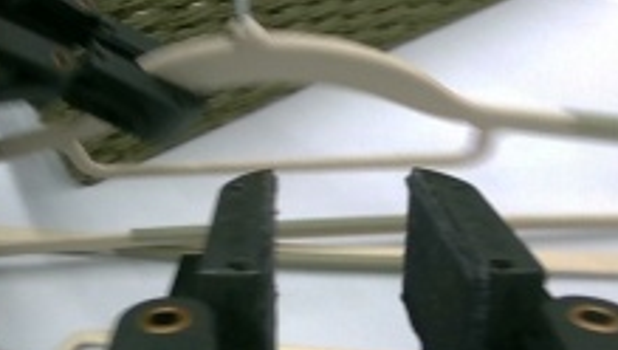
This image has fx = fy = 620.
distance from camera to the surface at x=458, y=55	399 mm.
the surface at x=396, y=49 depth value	413 mm.
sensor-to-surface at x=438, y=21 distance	420 mm.
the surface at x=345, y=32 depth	383 mm.
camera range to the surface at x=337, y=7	370 mm.
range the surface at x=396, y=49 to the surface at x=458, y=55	41 mm.
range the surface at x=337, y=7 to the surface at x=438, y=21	87 mm.
